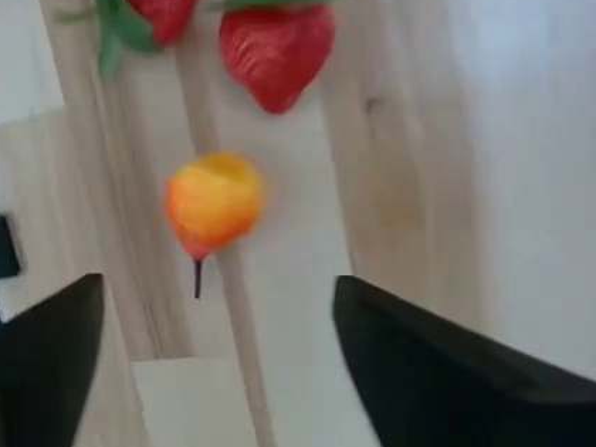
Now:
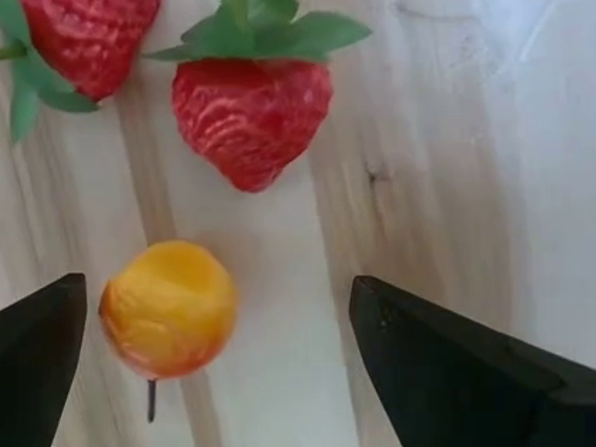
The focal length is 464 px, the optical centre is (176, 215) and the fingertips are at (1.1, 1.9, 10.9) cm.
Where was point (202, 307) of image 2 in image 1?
[241, 192]
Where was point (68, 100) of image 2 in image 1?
[143, 44]
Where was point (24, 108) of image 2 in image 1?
[110, 50]
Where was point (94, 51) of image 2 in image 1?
[165, 5]
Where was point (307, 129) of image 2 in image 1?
[317, 57]
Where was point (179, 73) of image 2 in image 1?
[224, 20]
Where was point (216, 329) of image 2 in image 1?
[249, 209]
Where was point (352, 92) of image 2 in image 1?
[355, 34]
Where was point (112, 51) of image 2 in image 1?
[178, 5]
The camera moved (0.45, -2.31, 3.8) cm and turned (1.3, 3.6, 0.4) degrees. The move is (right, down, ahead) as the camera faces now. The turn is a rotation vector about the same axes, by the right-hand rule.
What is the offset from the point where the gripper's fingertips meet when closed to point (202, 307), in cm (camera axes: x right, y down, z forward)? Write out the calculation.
Same point in image 1: (241, 192)
Lens distortion: small
Corrected for the turn = (241, 192) rotated by (-1.3, -3.6, -0.4) degrees = (211, 202)
Shift in y = 202 - 307 = -105 px
Pixels from centre = 202 - 215 = -13 px
Depth = (focal length × move down - pixels from centre × move ahead) / shift = (464 × (-2.31) - (-13) × 3.8) / (-105) = (-1071.84 - (-49.4)) / (-105) = -1022.44 / (-105) = 9.7 cm
Right of the camera = (x - centre x) × depth / focal length = (202 - 176) × 9.7 / 464 = 0.5 cm
Down from the camera = (y - centre y) × depth / focal length = (307 - 215) × 9.7 / 464 = 1.9 cm
From the fingertips = (right, down, depth) - fingertips = (0.5, 1.9, 9.7) - (1.1, 1.9, 10.9) = (-0.6, 0.0, -1.2) cm
Would closing now pinch that exact spot? yes
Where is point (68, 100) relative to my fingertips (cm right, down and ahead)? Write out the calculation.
Same point in image 1: (143, 44)
Lens distortion: small
Corrected for the turn = (143, 44) rotated by (-1.3, -3.6, -0.4) degrees = (113, 55)
Shift in x = 113 - 68 = 45 px
Pixels from centre = 113 - 176 = -63 px
Depth = (focal length × move right - pixels from centre × move ahead) / shift = (464 × 0.45 - (-63) × 3.8) / 45 = (208.8 - (-239.4)) / 45 = 448.2 / 45 = 10.0 cm
Right of the camera = (x - centre x) × depth / focal length = (68 - 176) × 10.0 / 464 = -2.3 cm
Down from the camera = (y - centre y) × depth / focal length = (100 - 215) × 10.0 / 464 = -2.5 cm
From the fingertips = (right, down, depth) - fingertips = (-2.3, -2.5, 10.0) - (1.1, 1.9, 10.9) = (-3.4, -4.4, -0.9) cm
Would closing now pinch that exact spot? no
